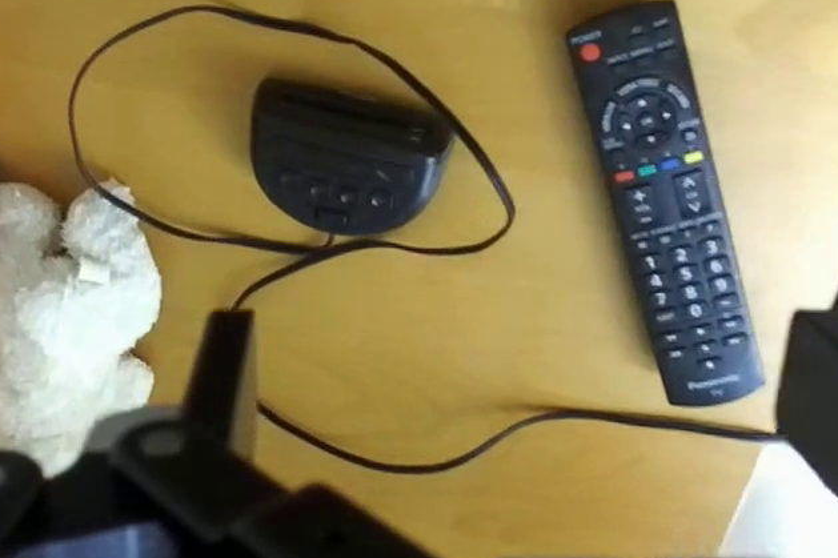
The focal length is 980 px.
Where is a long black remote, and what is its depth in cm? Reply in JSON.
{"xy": [665, 203], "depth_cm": 46.2}
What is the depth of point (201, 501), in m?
0.10
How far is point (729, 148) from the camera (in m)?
0.47
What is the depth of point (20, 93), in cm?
51.7
